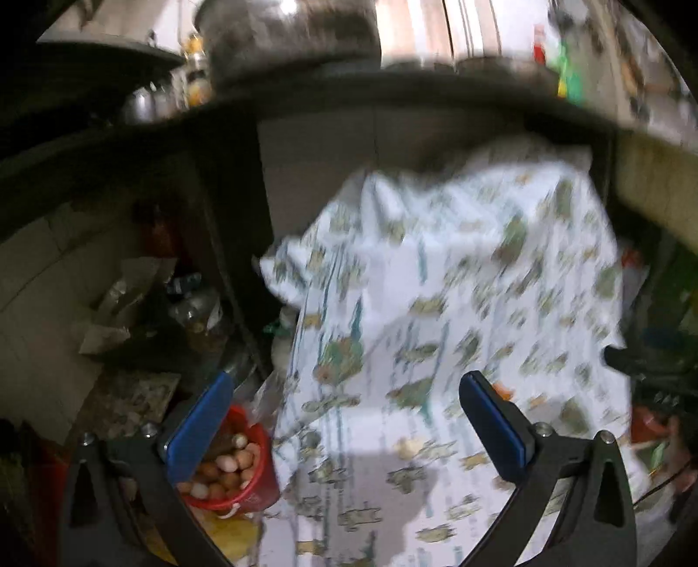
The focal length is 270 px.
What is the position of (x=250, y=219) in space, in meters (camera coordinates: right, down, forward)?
(-0.212, -0.164, 0.546)

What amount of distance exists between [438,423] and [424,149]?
1.989ft

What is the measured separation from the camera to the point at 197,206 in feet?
1.260

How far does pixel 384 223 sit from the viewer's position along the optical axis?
0.285 meters

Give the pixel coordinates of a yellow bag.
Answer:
(227,531)

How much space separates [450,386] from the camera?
367 millimetres

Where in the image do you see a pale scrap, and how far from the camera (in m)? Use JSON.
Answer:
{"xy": [406, 445], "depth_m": 0.332}

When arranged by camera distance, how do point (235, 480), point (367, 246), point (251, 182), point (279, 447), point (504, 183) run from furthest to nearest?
point (251, 182) > point (235, 480) > point (279, 447) > point (504, 183) > point (367, 246)

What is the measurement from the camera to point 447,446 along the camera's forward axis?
320 mm

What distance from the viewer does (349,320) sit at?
0.284 m

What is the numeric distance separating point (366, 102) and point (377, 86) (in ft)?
0.687

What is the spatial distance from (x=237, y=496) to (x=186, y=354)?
0.276 metres

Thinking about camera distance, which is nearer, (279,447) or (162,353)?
(279,447)

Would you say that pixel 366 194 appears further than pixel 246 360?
No

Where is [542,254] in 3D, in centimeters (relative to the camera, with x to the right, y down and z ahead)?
(29.6, -6.1, 32.4)

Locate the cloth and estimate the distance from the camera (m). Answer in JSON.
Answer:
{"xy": [436, 305], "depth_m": 0.273}

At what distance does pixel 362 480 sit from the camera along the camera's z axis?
294mm

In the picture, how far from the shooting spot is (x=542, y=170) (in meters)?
0.308

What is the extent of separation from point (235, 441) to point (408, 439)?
39.3cm

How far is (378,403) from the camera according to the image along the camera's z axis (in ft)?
1.203
